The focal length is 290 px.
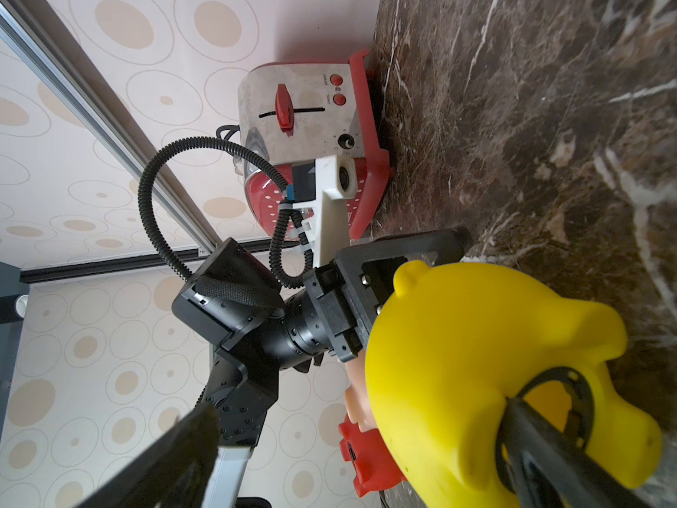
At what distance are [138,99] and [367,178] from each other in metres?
0.40

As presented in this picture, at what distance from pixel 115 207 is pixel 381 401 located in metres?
0.82

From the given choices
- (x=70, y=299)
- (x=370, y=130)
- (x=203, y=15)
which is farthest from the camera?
(x=70, y=299)

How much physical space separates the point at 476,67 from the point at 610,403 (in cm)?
19.3

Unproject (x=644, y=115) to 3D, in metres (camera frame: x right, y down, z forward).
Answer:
(0.116, -0.049, 0.101)

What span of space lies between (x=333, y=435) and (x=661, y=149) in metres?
0.94

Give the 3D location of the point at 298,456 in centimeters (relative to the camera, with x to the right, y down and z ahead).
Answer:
(-10.8, 53.1, 83.9)

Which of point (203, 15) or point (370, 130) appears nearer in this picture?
point (370, 130)

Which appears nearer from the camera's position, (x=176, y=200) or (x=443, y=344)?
(x=443, y=344)

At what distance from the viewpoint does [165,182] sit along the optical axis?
657 mm

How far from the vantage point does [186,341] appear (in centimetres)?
91.6

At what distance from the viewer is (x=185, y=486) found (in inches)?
3.34

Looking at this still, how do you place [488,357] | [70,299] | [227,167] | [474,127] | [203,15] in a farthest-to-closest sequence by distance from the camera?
[70,299] > [227,167] > [203,15] > [474,127] > [488,357]

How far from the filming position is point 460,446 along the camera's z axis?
0.09 metres

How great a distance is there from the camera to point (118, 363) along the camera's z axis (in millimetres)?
882

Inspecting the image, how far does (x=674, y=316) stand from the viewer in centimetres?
9.9

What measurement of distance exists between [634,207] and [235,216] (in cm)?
86.0

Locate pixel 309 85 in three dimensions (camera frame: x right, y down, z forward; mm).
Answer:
(-34, -198, 369)

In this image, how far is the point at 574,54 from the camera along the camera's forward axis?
0.406ft

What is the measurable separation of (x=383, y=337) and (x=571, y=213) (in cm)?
11.0

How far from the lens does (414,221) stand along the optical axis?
329mm

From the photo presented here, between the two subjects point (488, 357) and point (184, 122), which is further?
point (184, 122)

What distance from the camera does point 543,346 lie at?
0.09 metres
